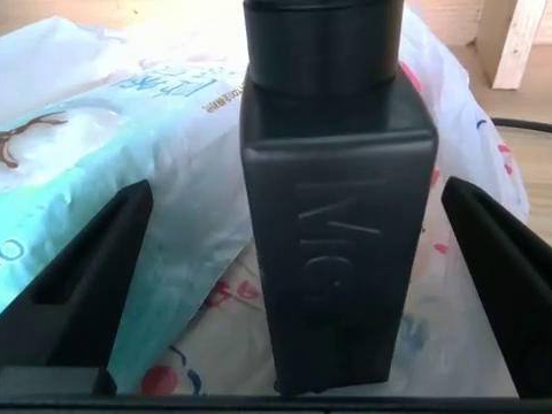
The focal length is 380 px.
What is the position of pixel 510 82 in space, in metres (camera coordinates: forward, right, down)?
(0.279, 0.174, -0.093)

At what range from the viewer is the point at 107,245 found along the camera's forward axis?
0.089 metres

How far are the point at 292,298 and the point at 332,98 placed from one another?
46 mm

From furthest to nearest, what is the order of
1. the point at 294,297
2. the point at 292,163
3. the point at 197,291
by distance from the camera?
the point at 197,291
the point at 294,297
the point at 292,163

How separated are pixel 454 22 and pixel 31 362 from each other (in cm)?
39.8

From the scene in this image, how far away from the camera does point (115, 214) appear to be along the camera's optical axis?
0.324ft

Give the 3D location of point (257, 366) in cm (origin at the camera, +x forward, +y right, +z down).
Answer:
(13.5, -0.7, 5.8)

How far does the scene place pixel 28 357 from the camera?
0.063m

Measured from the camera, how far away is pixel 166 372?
136 mm

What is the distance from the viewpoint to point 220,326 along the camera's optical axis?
0.147 meters

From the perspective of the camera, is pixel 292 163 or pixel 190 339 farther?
pixel 190 339

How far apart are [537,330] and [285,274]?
0.054 meters

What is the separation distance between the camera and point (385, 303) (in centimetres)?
9.2

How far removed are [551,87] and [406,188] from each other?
275mm

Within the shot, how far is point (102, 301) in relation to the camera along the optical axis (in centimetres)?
8.4

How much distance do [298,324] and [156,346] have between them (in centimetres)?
5.8

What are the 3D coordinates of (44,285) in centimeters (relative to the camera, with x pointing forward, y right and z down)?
(7.7, -4.8, 1.6)

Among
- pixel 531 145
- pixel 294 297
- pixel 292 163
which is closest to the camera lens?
pixel 292 163

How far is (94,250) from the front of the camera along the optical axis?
89mm

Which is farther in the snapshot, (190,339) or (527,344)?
(190,339)

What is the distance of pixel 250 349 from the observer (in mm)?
140

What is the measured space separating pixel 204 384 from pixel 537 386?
0.100 metres

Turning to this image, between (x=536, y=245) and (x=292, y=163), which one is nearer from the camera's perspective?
(x=292, y=163)
